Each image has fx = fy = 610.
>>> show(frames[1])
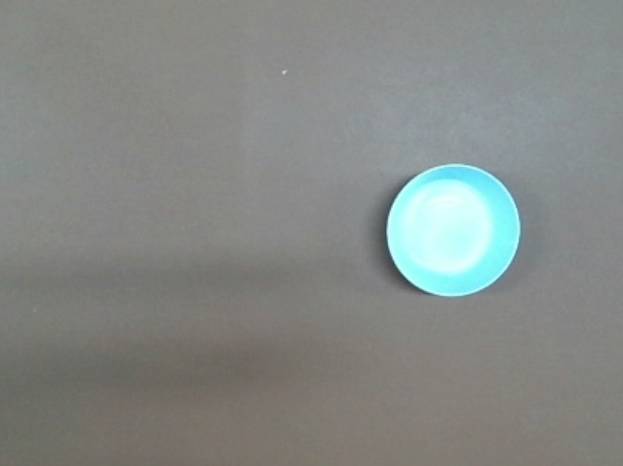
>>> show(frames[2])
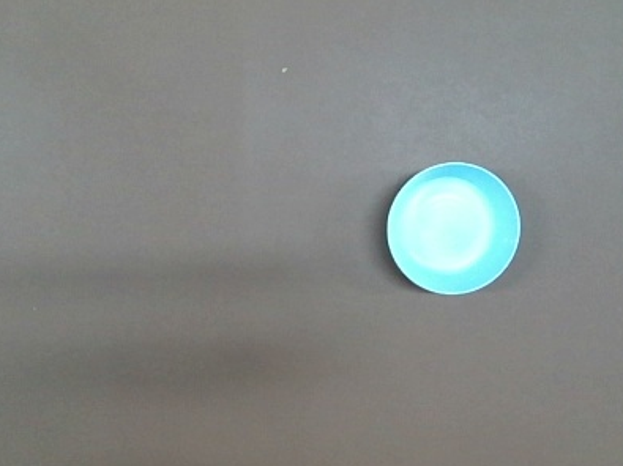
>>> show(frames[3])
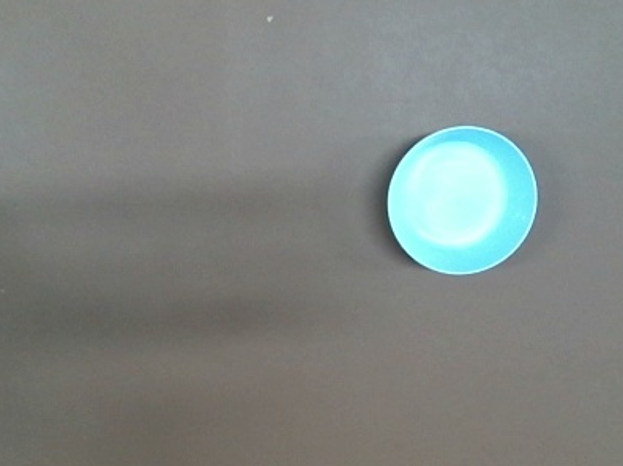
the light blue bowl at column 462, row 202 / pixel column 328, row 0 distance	8 in.
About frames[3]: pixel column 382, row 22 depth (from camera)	20 in.
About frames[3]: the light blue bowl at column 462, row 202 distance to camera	21 in.
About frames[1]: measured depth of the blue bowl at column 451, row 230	23 in.
